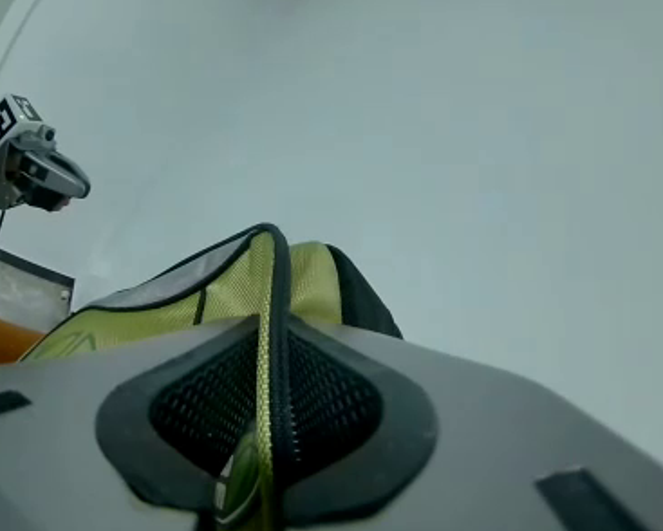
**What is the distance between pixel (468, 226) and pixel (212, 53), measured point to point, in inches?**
45.5

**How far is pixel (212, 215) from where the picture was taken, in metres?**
0.660

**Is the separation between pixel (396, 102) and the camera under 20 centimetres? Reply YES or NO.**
NO

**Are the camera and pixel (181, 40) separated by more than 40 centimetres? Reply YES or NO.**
YES

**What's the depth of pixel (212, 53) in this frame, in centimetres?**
82.7

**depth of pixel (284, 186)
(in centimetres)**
55.0

